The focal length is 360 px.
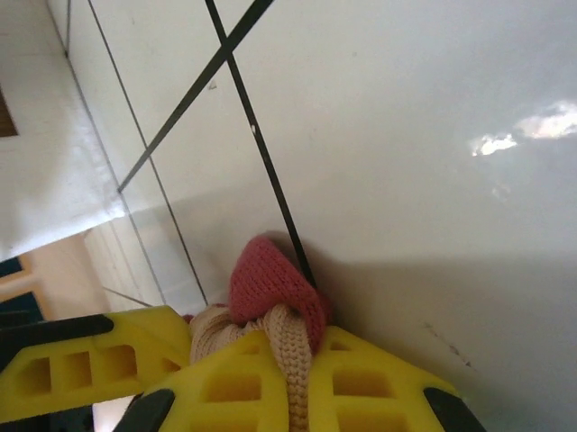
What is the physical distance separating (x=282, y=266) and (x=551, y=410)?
0.194 ft

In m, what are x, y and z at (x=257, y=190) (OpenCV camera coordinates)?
(-0.009, -0.009, 0.106)

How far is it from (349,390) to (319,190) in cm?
4.3

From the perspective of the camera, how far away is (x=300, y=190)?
3.52 inches

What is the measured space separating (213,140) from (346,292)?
0.217 ft

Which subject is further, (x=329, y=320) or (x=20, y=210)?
(x=20, y=210)

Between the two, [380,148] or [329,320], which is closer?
[380,148]

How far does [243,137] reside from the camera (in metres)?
0.10

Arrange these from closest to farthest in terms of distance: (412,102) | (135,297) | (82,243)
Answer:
(412,102) < (135,297) < (82,243)

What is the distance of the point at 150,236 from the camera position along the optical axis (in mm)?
233

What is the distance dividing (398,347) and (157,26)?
126 millimetres

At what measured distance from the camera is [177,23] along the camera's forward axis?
111 mm

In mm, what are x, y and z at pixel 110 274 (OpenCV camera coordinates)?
(-255, 79, 508)

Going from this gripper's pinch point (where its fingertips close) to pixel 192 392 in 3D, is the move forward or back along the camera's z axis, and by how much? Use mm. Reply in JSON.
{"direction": "back", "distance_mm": 31}

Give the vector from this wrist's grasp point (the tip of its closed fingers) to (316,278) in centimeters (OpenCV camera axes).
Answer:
(0.6, -1.8, 0.4)

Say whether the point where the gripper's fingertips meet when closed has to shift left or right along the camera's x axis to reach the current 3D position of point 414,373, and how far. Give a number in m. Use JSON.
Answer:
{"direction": "right", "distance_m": 0.022}

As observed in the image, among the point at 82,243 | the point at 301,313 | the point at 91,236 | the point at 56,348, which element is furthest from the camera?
the point at 82,243

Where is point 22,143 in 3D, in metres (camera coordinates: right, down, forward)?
(-0.174, -0.050, 0.230)

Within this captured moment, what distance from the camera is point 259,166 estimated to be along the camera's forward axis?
101mm

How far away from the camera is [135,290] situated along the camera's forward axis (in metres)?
0.37

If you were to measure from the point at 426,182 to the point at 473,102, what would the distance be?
0.01 m

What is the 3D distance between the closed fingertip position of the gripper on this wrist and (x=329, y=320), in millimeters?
12

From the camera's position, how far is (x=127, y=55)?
155mm

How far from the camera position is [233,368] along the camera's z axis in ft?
0.23

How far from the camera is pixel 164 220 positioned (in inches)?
7.67

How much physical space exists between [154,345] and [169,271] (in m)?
0.12
